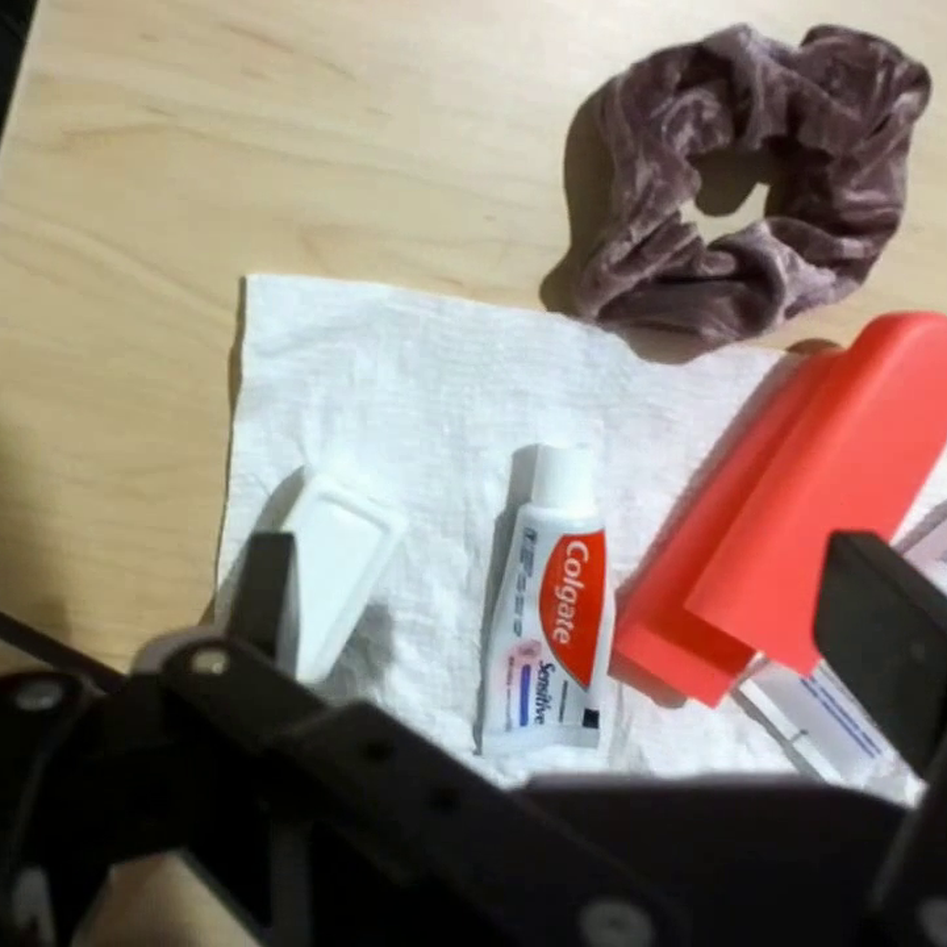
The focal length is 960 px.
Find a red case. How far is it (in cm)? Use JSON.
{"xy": [812, 512], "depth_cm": 25.9}
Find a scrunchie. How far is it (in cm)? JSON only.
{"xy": [830, 158], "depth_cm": 26.1}
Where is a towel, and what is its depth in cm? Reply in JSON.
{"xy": [432, 367], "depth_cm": 27.7}
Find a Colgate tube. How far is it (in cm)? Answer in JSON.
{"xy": [547, 631], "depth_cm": 27.7}
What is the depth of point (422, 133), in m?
0.270
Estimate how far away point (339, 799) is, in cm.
8.6
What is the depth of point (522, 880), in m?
0.074
